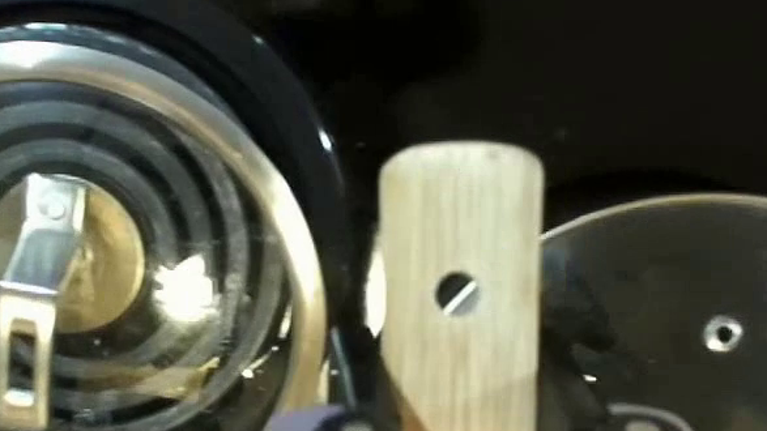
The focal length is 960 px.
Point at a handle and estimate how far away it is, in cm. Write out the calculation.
Pixel: (460, 188)
Edges: (385, 366), (537, 370)
Size in the image = √((537 − 385)² + (370 − 366)²) = 152 px
Actual size ≈ 2.4 cm
Distance from the camera = focal length × actual size ÷ size in the image = 960 × 2.4 ÷ 152 = 15.2 cm
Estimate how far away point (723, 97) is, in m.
0.313
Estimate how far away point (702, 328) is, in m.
0.291
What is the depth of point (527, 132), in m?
0.318
